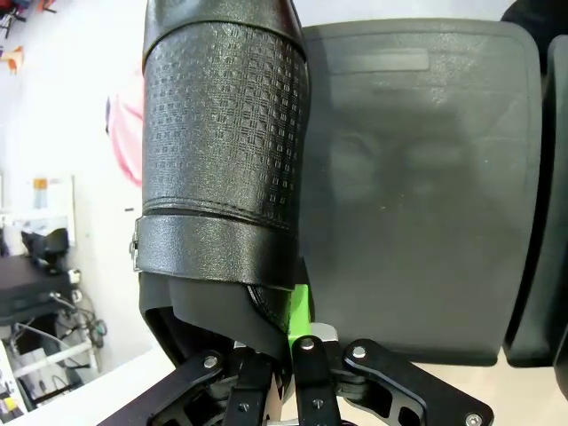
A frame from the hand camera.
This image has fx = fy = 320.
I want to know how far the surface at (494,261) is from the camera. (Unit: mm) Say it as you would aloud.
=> one hundred eighty-nine millimetres
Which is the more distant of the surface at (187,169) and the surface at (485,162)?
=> the surface at (485,162)
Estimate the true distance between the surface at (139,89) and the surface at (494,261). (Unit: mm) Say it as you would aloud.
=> six hundred twenty-two millimetres
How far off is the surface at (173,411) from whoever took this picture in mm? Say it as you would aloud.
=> eighty millimetres
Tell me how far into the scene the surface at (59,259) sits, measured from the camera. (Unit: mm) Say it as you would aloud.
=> two thousand sixty-four millimetres
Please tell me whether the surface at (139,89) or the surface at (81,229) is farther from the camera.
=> the surface at (81,229)
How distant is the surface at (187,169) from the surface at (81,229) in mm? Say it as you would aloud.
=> two thousand three hundred sixty millimetres
